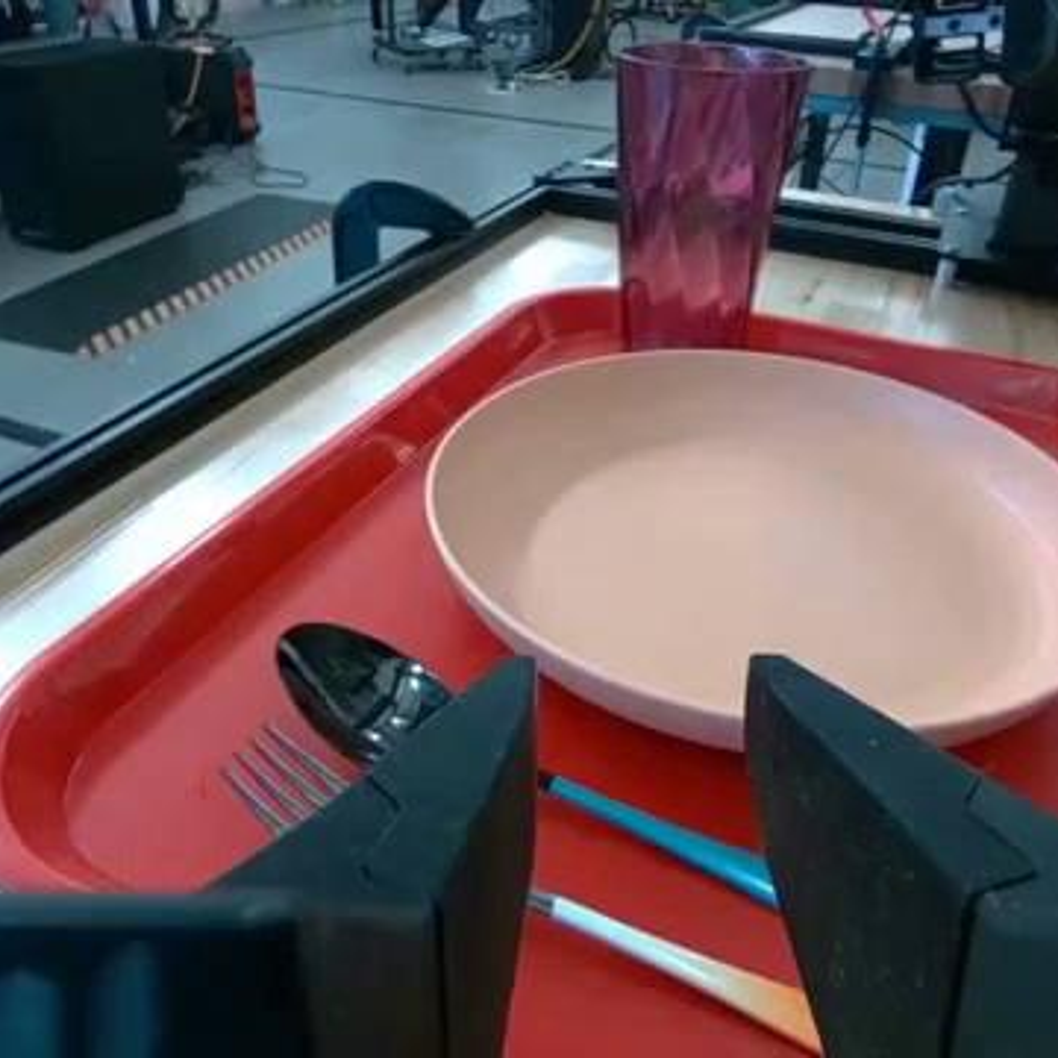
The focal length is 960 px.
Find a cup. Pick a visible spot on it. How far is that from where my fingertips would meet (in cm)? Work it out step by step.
Where the fingertips would meet: pixel (655, 703), depth ≈ 11.0 cm
Cup: pixel (709, 92), depth ≈ 40.3 cm
Forward = object depth - fingertip depth = 40.3 - 11.0 = 29.3 cm
Right of the fingertips ≈ 5.0 cm
Down from the fingertips ≈ -20.8 cm
Straight-line distance = sqrt(forward^2 + right^2 + down^2) = sqrt(29.3^2 + 5.0^2 + (-20.8)^2) = 36.3 cm
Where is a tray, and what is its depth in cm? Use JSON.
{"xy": [101, 809], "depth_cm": 26.6}
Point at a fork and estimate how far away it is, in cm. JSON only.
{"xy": [289, 774], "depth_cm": 27.9}
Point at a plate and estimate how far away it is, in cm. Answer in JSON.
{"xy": [709, 509], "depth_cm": 39.6}
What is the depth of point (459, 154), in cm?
423.3
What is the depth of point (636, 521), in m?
0.39
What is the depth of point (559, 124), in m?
4.70
